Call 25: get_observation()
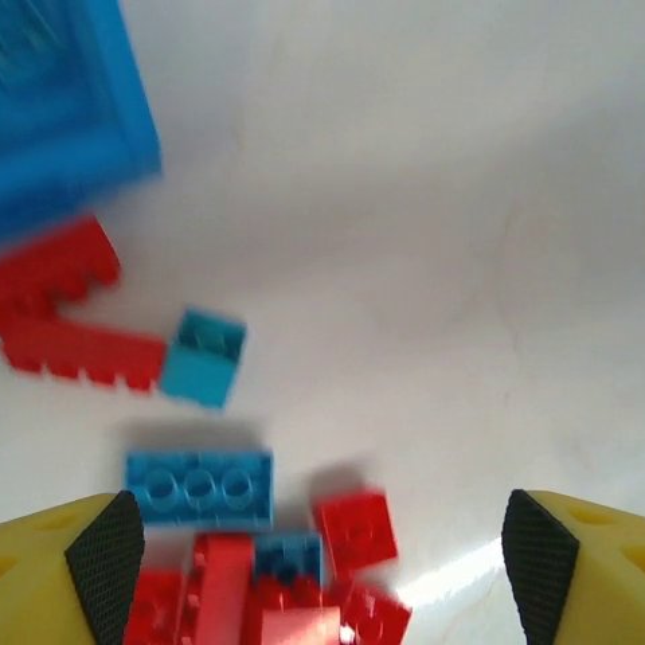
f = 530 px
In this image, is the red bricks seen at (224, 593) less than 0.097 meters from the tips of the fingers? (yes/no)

no

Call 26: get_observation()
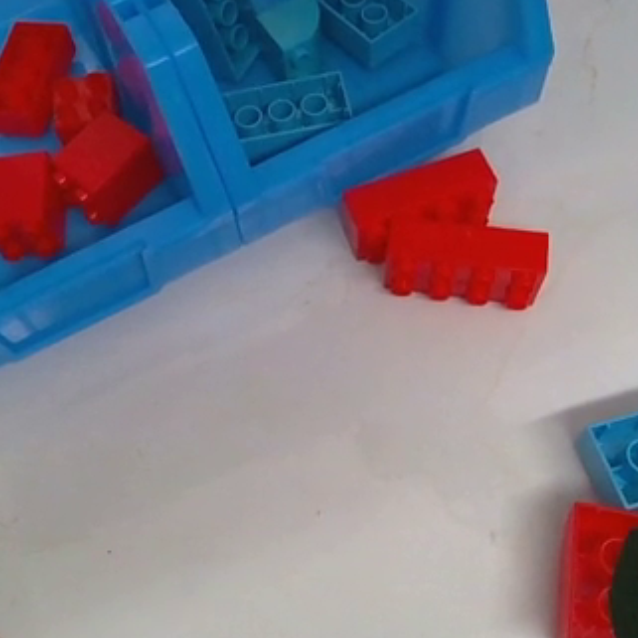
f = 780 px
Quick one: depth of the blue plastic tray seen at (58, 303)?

about 0.321 meters

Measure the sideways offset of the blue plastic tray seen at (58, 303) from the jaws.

0.067 meters left

